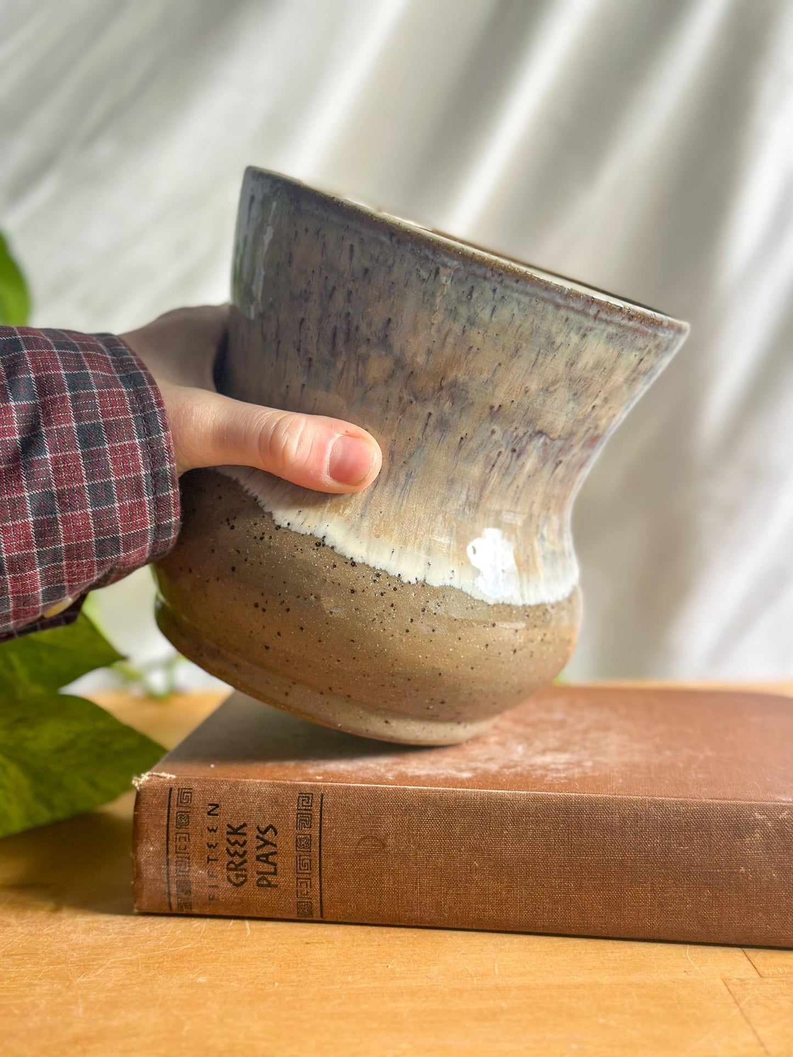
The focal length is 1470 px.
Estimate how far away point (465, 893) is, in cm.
46.1
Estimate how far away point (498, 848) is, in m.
0.459
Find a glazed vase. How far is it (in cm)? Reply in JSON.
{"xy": [444, 485], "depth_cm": 47.0}
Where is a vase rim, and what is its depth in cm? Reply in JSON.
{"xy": [488, 257], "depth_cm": 43.2}
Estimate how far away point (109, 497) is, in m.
0.447
